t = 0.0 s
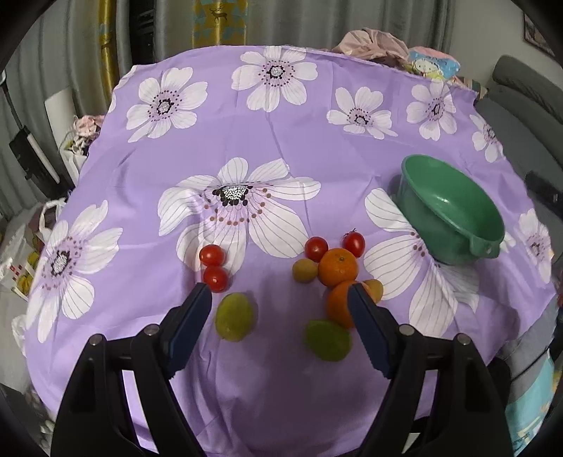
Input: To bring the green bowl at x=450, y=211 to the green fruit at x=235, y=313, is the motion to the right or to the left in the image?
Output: left
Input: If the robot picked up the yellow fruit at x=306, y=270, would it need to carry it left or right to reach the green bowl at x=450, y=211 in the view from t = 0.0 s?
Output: right
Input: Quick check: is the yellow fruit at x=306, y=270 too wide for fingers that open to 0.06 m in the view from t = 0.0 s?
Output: no
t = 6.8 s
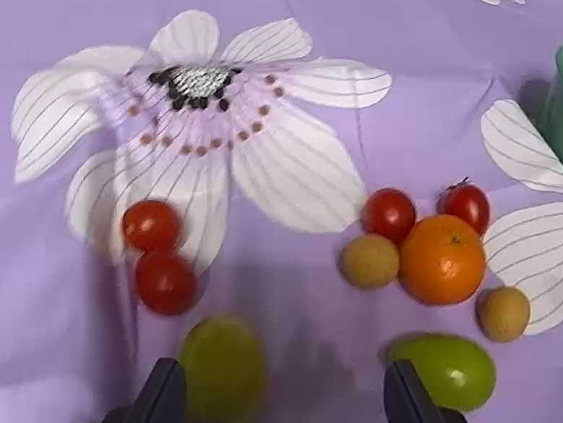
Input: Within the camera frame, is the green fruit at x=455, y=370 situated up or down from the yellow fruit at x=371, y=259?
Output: down
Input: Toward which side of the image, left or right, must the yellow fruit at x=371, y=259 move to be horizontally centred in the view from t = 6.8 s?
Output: left
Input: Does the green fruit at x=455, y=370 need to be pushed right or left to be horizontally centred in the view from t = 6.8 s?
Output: left
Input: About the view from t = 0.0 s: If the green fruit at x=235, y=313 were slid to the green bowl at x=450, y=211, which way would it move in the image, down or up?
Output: up
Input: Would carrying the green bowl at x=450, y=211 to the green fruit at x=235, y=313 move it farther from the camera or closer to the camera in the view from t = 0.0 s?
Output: closer
